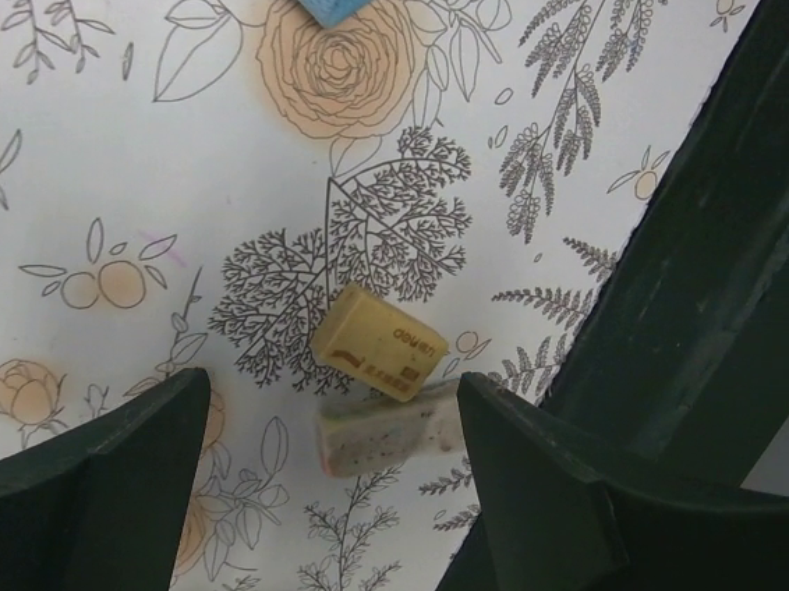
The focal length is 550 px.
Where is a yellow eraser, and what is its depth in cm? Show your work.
Pixel: (371, 340)
Edge pixels: (326, 316), (428, 375)
Size in pixels = √((428 - 326)² + (375 - 316)²) = 118 px
Actual size ≈ 3.4 cm
Distance = focal length · actual size / size in pixels = 550 · 3.4 / 118 = 15.8 cm
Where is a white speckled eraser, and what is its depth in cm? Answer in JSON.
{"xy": [368, 436], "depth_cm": 16.0}
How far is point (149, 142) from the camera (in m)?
0.128
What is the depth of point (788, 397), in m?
0.222
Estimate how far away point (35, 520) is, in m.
0.067
